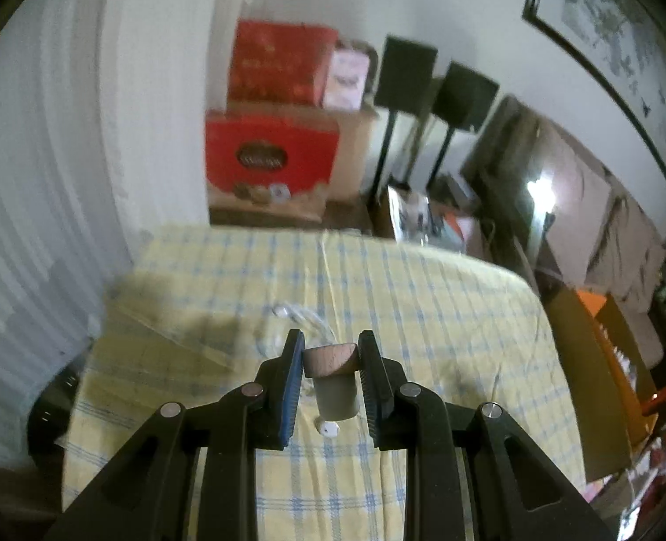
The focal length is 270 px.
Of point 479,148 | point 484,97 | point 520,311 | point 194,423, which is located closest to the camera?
point 194,423

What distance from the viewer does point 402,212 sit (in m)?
0.69

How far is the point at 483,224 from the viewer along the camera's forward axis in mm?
783

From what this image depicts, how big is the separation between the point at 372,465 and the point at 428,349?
137 mm

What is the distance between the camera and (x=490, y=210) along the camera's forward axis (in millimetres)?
785

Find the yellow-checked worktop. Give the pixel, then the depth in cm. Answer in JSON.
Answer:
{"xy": [420, 316], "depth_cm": 30.0}

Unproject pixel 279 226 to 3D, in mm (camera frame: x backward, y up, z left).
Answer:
(-642, 107, 130)

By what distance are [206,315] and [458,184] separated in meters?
0.98

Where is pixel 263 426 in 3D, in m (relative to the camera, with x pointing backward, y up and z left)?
(-0.068, -0.046, 0.020)

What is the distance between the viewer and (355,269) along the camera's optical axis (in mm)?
328

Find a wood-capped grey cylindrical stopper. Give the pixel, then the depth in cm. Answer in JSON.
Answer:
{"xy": [332, 374], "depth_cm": 10.6}

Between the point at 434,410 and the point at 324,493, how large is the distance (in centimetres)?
16.2

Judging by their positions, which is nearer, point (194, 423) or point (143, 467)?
point (143, 467)

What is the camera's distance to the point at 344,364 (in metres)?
0.11

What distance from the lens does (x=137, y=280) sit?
254mm

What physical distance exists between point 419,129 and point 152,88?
0.95m

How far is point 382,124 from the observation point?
807 millimetres

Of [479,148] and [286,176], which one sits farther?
[479,148]

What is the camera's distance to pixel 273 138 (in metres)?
0.52
